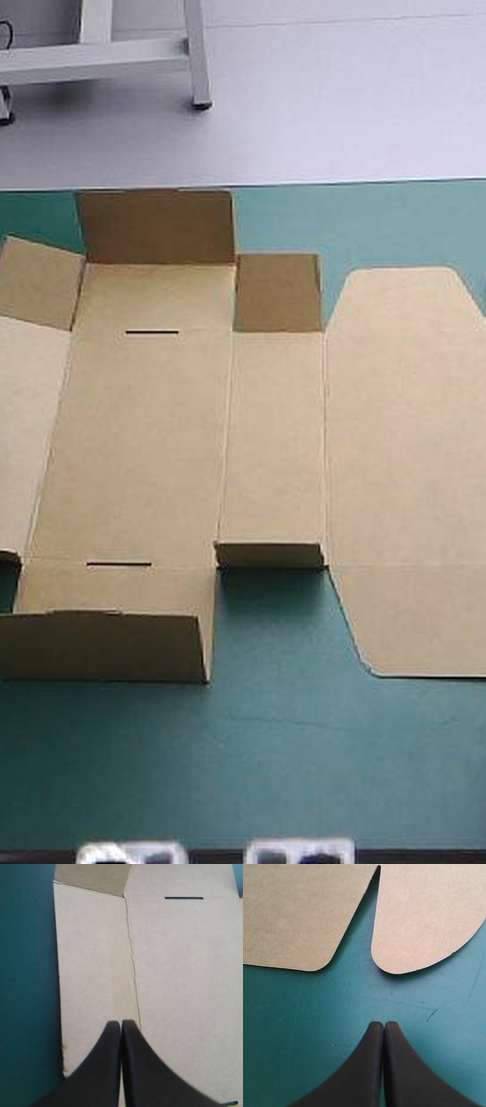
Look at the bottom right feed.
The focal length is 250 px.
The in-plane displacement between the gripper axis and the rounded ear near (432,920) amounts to 4.0 cm to the right and 4.2 cm up.
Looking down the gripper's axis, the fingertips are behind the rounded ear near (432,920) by 10.3 cm.
